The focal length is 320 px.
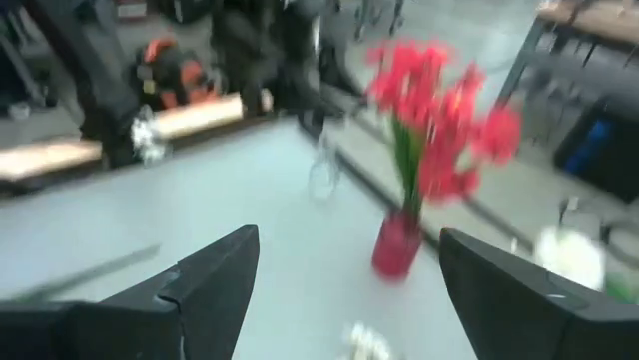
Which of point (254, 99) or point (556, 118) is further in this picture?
point (556, 118)

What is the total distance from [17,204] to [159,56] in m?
1.322

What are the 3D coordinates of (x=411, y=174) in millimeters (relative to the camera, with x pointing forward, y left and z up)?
(379, -106, 8)

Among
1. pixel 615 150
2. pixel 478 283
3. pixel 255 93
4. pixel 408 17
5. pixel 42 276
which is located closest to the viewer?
pixel 478 283

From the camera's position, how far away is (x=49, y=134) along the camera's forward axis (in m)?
2.016

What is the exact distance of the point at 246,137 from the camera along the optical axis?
70.3 centimetres

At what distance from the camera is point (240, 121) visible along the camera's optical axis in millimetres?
741

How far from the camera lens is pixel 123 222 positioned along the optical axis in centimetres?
51.4

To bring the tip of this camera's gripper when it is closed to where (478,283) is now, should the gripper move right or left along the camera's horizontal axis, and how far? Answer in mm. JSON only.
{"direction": "right", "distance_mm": 30}

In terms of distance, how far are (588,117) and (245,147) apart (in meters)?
2.247

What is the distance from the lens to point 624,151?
74.65 inches

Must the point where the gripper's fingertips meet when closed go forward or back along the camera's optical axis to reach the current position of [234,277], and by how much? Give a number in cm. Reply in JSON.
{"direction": "back", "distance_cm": 2.7}

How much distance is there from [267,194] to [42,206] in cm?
36.1

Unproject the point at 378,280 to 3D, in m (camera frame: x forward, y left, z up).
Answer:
(0.483, -0.087, -0.148)

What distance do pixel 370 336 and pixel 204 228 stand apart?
0.992ft

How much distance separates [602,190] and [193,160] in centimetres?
251.2

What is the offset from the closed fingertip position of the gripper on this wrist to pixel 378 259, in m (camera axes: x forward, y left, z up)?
(0.366, -0.075, -0.096)

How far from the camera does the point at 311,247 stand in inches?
20.30

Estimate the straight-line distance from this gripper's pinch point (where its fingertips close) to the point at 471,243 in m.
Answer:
0.037

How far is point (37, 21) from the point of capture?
42.4 cm

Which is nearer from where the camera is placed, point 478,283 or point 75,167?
point 478,283

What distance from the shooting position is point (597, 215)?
1.908m

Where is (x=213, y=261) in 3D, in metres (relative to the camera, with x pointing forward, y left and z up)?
(0.075, 0.025, -0.019)

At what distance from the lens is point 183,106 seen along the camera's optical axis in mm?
1747

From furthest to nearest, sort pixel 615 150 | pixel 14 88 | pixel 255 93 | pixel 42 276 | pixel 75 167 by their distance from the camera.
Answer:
pixel 14 88
pixel 615 150
pixel 75 167
pixel 42 276
pixel 255 93

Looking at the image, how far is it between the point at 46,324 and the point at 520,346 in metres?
0.083
